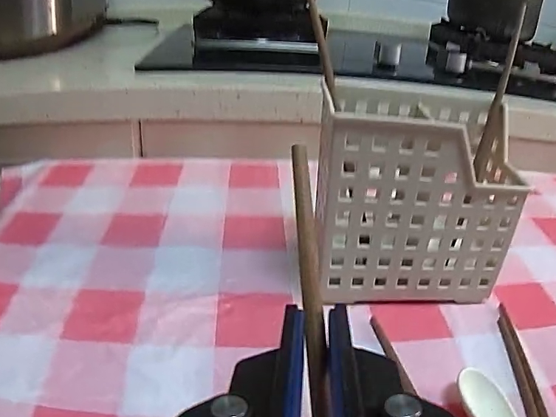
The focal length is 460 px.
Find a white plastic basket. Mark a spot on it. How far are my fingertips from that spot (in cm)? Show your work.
Where the fingertips would meet: pixel (315, 327), depth ≈ 13.1 cm
White plastic basket: pixel (406, 220), depth ≈ 30.1 cm
Ahead = object depth - fingertip depth = 30.1 - 13.1 = 17.0 cm
Right of the fingertips ≈ 6.0 cm
Down from the fingertips ≈ -2.7 cm
Distance = √(ahead² + right² + down²) = √(17.0² + 6.0² + (-2.7)²) = 18.2 cm
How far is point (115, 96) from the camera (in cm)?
47.3
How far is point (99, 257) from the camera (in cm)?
35.7
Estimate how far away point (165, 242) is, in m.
0.386
